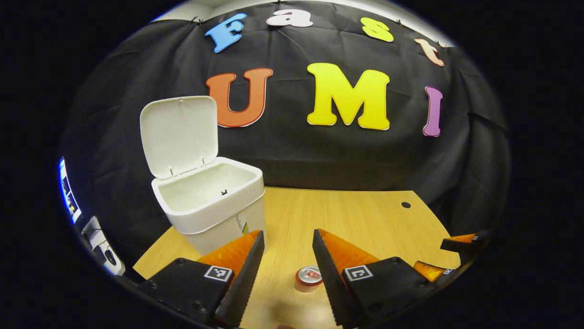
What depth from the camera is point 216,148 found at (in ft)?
1.187

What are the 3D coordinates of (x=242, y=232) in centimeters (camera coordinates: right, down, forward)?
(-9.5, 14.8, 25.3)

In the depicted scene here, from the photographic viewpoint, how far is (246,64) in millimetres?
498

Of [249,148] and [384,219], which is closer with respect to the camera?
[384,219]

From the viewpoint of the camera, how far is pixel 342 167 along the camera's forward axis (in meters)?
0.605

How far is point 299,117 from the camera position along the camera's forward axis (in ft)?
1.806

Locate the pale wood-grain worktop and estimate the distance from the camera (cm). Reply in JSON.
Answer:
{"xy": [369, 218], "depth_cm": 47.5}

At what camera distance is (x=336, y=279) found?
60 mm

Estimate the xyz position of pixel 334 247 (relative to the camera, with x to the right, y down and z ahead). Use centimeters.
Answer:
(3.4, 7.5, 10.0)

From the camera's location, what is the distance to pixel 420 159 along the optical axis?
529 mm

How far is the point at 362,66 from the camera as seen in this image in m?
0.456

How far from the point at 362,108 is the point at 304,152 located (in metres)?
0.309

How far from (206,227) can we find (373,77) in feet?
2.444

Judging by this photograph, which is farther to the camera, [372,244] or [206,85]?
[206,85]

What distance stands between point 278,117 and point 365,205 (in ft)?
1.754

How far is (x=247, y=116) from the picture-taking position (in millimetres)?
561

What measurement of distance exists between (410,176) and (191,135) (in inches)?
34.25

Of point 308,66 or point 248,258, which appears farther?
point 308,66
